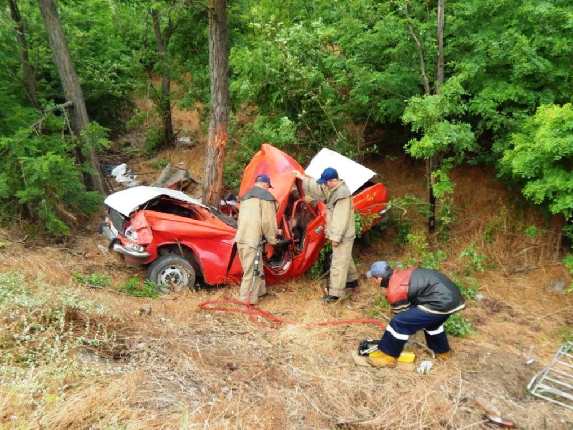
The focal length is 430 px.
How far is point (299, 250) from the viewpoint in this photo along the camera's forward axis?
612 cm

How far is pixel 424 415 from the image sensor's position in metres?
3.57

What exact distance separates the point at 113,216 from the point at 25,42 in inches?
243

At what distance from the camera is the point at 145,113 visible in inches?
453

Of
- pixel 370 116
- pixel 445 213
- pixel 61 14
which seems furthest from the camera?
pixel 61 14

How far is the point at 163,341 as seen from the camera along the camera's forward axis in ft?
13.4

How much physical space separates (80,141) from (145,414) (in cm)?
679

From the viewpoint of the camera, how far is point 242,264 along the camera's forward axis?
5.64m

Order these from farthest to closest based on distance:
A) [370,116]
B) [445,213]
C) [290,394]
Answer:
[370,116] → [445,213] → [290,394]

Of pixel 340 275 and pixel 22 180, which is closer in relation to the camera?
pixel 340 275

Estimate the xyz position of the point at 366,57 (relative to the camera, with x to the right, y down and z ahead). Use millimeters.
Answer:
(1375, -2696, 7283)

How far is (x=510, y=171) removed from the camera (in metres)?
6.39

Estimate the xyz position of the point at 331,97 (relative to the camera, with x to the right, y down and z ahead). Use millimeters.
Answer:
(836, -2191, 7935)

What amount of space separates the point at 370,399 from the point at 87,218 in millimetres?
6580

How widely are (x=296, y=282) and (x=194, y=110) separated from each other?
328 inches

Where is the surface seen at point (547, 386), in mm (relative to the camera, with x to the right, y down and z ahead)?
(2323, 1529, 3794)

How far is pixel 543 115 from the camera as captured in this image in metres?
5.25

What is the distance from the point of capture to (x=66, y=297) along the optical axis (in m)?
4.07

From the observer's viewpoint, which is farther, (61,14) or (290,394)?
(61,14)

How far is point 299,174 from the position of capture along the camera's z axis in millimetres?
6028

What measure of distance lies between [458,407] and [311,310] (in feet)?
6.98

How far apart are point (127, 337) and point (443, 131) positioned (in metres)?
4.58

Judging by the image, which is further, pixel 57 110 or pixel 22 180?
pixel 57 110
